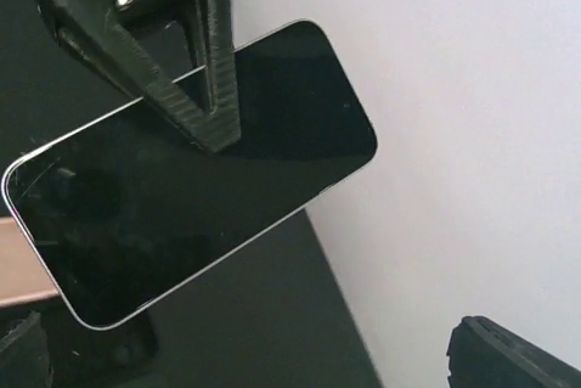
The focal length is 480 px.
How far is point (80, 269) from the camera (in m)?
0.170
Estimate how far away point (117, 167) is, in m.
0.176
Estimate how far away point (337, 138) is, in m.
0.201
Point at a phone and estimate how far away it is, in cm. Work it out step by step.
Position in the image: (127, 212)
Endpoints: (41, 259), (344, 74)
Apparent size = √((344 - 41)² + (259 - 74)²) = 355 px
True size ≈ 14.1 cm
Depth = focal length × true size / apparent size = 480 × 14.1 / 355 = 19.1 cm
